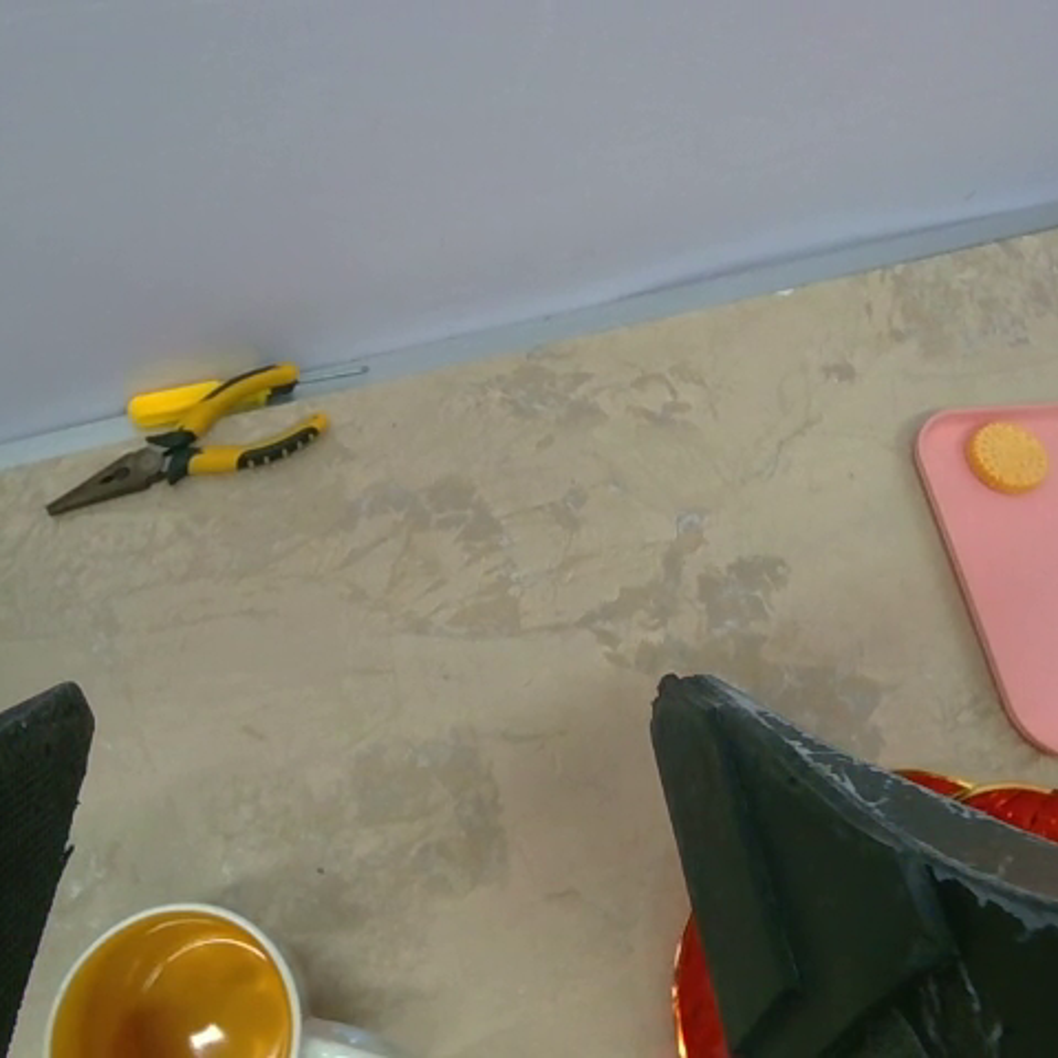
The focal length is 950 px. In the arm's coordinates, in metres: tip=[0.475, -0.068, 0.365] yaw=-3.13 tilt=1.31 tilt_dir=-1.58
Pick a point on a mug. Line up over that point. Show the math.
Mug: pixel (179, 990)
Going straight down, the gripper lands at: (363, 919)
Gap right in the picture ≈ -0.081 m
Gap up in the picture ≈ -0.032 m
Picture right, in the arm's axes = (cos(yaw), sin(yaw)) = (cos(-3.13), sin(-3.13)) = (-1.000, -0.012)
Picture up, in the arm's axes = (-sin(yaw), cos(yaw)) = (0.012, -1.000)
Move = gap right × picture right + gap up × picture up = -0.081 × (-1.000, -0.012) + (-0.032) × (0.012, -1.000) = (0.081, 0.033) m
New position = tip + move = (0.475, -0.068) + (0.081, 0.033) = (0.556, -0.035) m
Length of the move = √(0.081² + 0.033²) = 0.087 m
Lined up before the move (within 0.02 m)? 0.087 ≥ 0.02, so no
